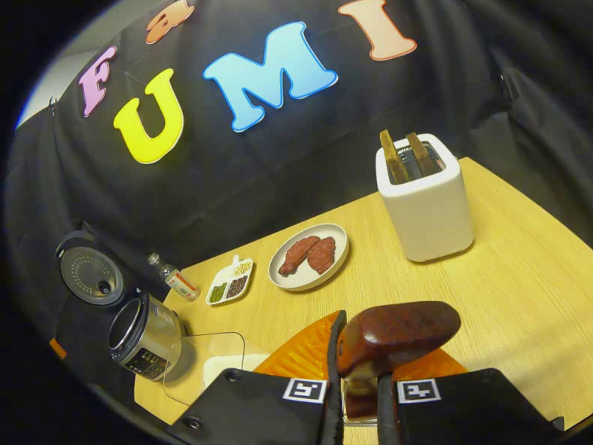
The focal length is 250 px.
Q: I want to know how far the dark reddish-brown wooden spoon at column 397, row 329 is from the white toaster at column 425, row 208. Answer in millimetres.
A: 259
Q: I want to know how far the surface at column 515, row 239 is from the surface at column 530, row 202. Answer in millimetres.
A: 108
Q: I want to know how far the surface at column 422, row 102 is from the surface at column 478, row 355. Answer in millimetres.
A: 718
